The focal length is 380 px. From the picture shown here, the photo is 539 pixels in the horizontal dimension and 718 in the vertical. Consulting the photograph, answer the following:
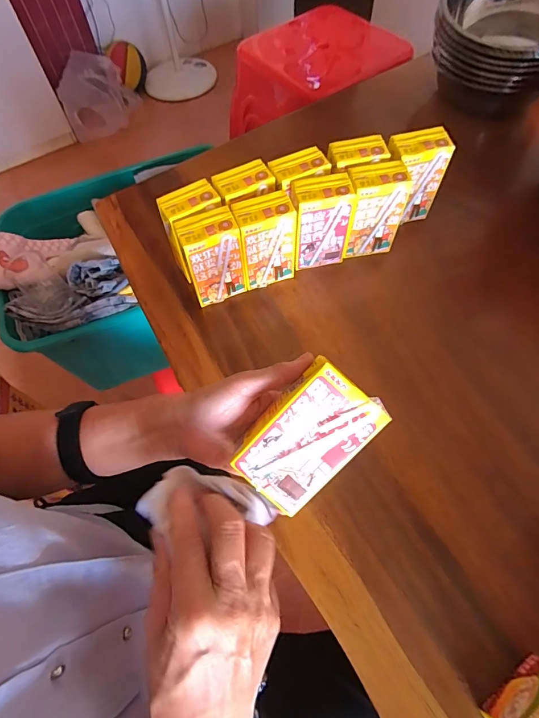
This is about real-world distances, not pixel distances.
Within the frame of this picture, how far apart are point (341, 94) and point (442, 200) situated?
0.31 meters

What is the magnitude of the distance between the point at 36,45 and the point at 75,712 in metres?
2.61

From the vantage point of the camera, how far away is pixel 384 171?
1.442 feet

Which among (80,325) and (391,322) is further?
(80,325)

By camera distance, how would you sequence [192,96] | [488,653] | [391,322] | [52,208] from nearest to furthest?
[488,653] → [391,322] → [52,208] → [192,96]

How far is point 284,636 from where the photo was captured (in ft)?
1.71

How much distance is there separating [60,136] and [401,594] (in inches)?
89.06

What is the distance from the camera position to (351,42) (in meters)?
0.82

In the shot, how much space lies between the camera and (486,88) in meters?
0.61

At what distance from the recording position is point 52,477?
1.082ft

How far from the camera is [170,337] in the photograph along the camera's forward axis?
0.46 metres

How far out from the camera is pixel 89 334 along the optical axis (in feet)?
2.24

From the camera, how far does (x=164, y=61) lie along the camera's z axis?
6.858 feet

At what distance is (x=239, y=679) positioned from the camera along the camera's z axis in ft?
0.70

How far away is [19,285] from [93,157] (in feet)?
5.21

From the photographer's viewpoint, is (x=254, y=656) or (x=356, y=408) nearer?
(x=254, y=656)

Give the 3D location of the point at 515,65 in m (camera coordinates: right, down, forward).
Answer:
(0.345, -0.414, 0.564)

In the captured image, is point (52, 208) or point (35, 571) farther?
point (52, 208)

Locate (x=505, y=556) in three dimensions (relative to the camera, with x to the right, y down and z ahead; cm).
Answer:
(21.1, 17.8, 35.2)

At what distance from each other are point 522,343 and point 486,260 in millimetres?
129

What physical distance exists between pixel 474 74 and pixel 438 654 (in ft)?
2.47

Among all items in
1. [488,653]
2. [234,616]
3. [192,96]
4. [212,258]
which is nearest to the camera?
[234,616]

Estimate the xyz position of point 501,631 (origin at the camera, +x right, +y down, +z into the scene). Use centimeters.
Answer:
(19.1, 22.6, 32.4)
